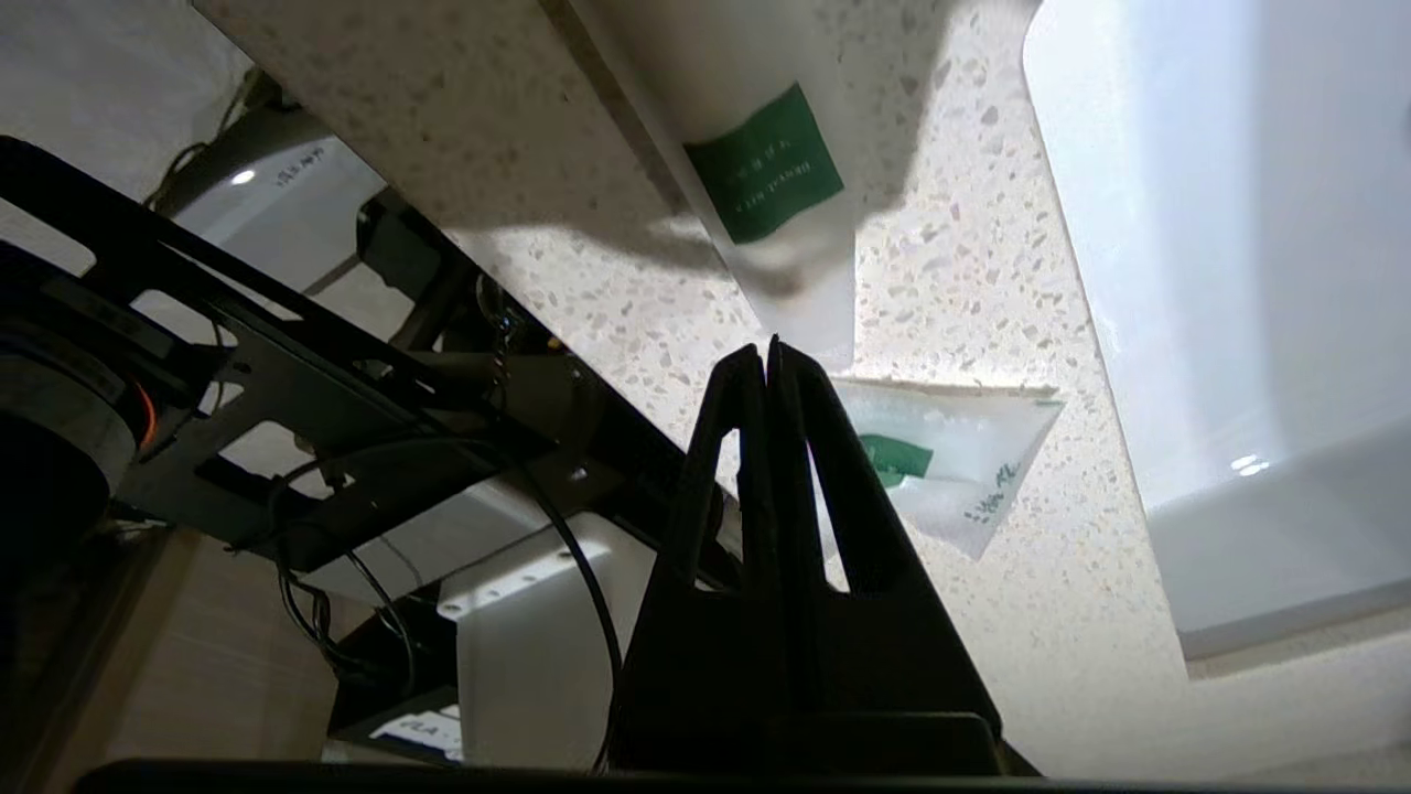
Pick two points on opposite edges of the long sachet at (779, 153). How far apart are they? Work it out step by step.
Actual span ≈ 3.9 cm
Endpoints: (683, 195), (851, 122)
Span in pixels = sqrt((851 - 683)^2 + (195 - 122)^2) = 183 px
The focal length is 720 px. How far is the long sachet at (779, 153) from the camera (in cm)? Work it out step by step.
Depth = focal length * actual span / span in pixels = 720 * 3.9 / 183 = 15.3 cm
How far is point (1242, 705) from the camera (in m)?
0.489
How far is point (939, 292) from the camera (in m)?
0.195
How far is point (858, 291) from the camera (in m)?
0.193
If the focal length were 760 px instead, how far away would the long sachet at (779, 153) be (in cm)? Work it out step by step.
Depth = focal length * actual span / span in pixels = 760 * 3.9 / 183 = 16.2 cm
